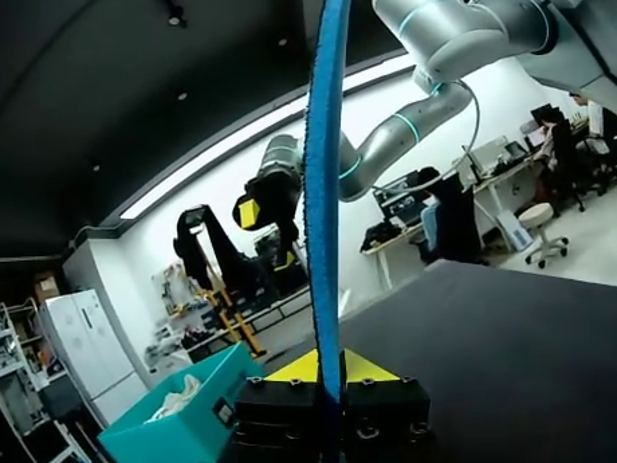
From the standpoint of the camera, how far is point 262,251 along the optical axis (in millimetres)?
2887

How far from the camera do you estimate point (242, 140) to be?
10.175ft

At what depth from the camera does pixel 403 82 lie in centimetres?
319.9

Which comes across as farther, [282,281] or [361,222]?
[361,222]

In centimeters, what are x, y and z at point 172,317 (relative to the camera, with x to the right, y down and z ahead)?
(-175.4, 106.4, 320.2)

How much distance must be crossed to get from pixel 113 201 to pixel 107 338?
1.68 meters

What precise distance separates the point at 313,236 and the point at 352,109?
3528 mm

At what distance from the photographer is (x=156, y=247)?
336.1cm

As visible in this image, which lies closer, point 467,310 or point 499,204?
point 467,310

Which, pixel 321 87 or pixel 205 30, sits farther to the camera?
pixel 205 30

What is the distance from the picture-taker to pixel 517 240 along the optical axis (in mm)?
2267

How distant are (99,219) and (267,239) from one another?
2.37m

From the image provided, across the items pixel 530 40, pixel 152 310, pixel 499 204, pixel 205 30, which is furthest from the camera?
pixel 152 310

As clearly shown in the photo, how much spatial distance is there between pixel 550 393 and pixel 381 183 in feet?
10.18

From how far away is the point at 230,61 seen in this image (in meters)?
2.75

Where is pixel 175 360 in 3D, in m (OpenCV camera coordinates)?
(-1.468, 1.356, 2.590)

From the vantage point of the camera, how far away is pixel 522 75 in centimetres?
301.1

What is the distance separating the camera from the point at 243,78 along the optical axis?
9.620ft

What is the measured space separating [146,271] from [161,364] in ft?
4.16

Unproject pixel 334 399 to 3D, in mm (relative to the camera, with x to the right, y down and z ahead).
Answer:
(8, 55, 81)

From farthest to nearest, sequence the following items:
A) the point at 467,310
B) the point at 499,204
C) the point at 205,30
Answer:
the point at 499,204 > the point at 205,30 > the point at 467,310

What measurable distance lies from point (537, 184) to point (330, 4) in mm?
3722

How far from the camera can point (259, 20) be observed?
2.31 meters
